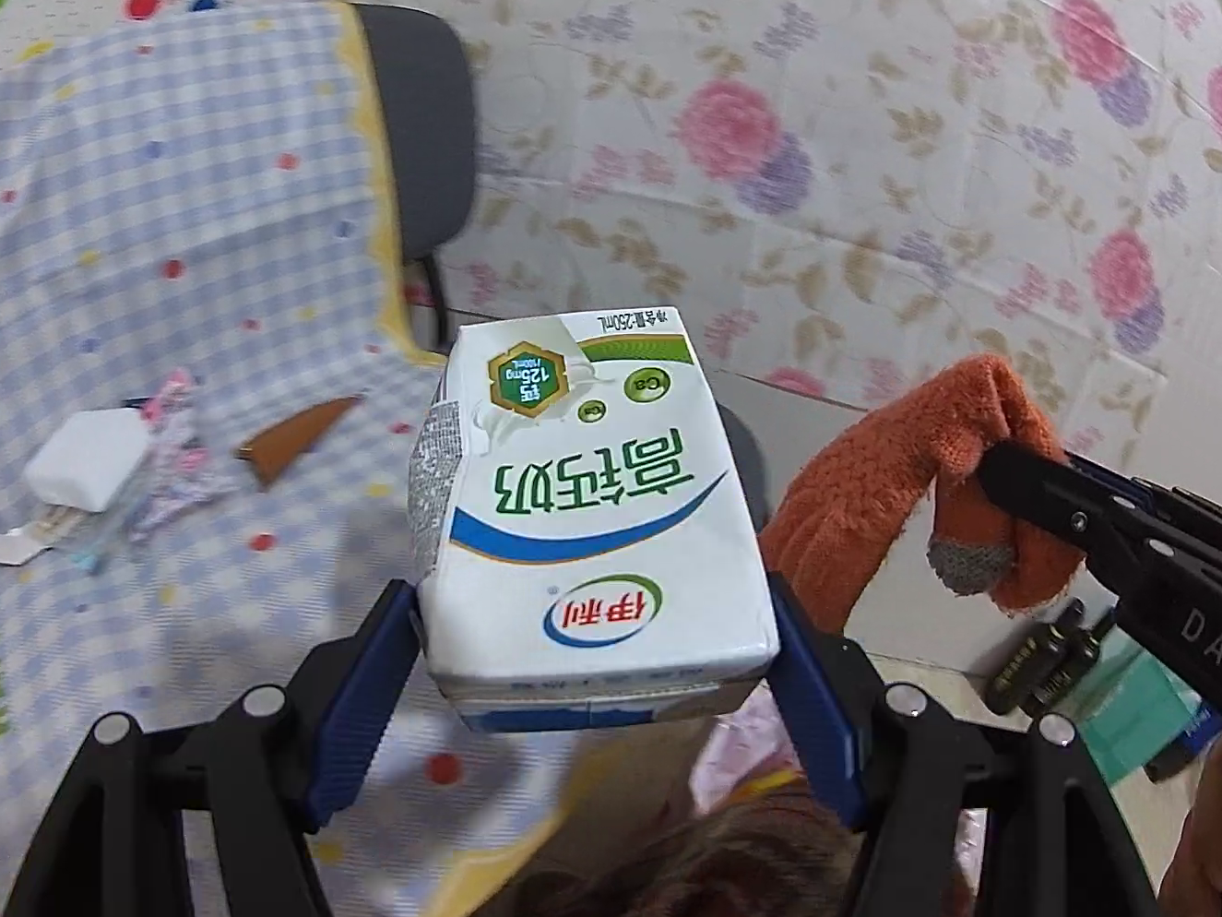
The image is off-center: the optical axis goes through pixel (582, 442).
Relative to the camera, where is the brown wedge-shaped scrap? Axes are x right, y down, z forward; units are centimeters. (-20.1, -0.6, 36.2)
